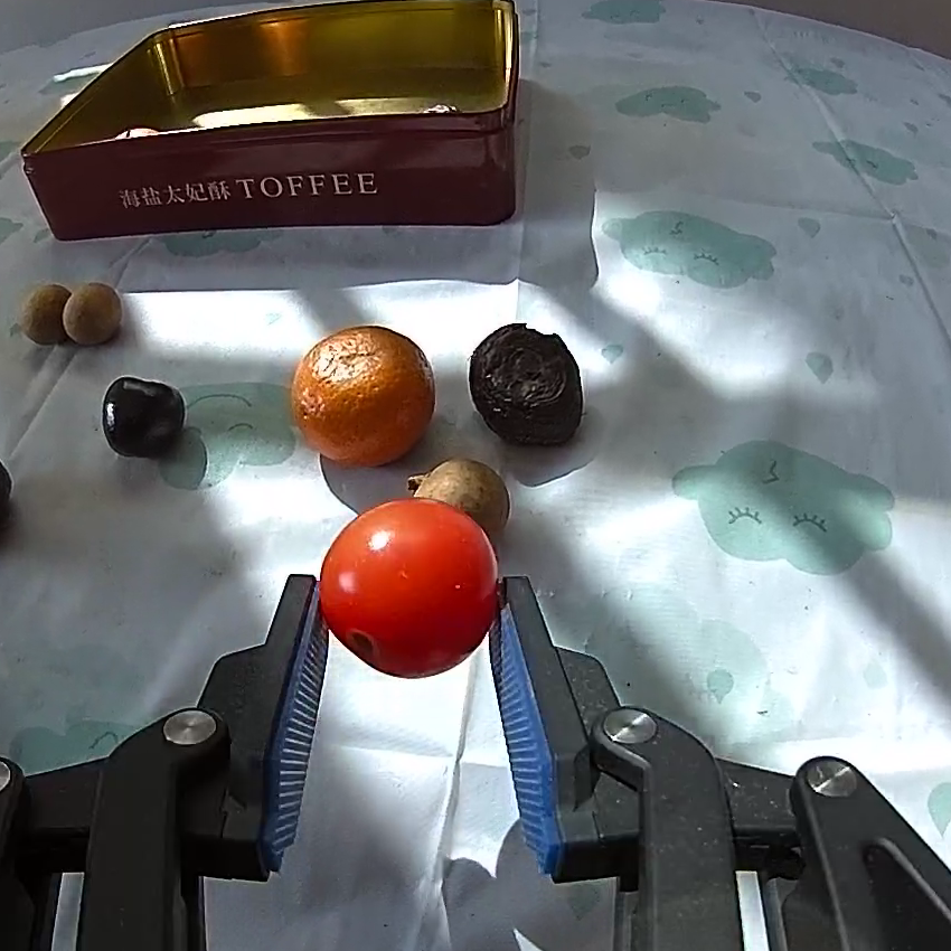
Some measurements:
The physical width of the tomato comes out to 29mm.
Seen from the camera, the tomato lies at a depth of 106mm.
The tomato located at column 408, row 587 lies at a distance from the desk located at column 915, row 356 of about 225mm.
